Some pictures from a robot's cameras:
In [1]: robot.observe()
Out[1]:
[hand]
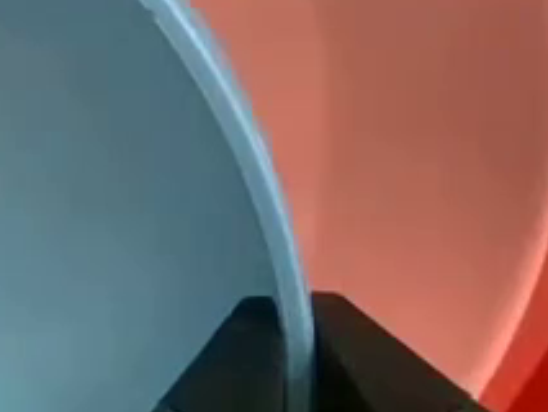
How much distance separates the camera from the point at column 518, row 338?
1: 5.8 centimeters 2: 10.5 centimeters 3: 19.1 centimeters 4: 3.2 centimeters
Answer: 3
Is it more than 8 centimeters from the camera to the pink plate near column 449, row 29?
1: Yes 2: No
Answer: 1
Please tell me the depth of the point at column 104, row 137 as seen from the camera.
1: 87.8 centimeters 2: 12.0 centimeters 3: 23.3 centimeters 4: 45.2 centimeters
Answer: 2
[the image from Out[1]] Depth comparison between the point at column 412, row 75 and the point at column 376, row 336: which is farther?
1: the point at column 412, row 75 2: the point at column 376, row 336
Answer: 1
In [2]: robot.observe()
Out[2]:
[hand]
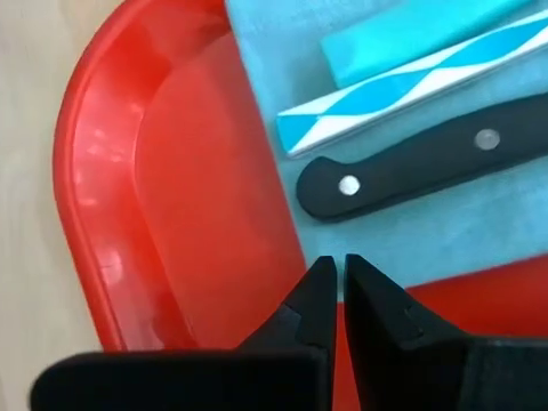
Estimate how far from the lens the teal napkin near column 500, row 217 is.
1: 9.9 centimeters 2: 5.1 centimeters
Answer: 1
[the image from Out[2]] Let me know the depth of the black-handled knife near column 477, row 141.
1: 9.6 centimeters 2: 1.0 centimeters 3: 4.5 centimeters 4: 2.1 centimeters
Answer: 1
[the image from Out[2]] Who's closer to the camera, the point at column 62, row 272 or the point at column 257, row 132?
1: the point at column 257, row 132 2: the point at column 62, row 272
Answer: 1
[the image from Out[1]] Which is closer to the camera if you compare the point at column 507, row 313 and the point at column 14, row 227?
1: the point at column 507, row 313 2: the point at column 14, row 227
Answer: 2
